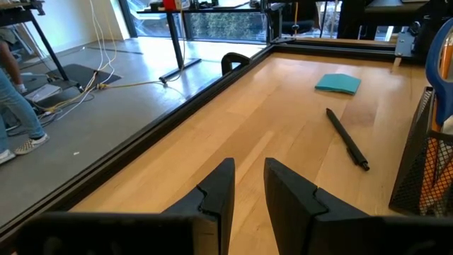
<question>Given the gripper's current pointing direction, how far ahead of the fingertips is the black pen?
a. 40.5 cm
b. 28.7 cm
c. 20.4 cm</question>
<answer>c</answer>
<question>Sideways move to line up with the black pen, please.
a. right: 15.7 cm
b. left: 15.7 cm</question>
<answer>a</answer>
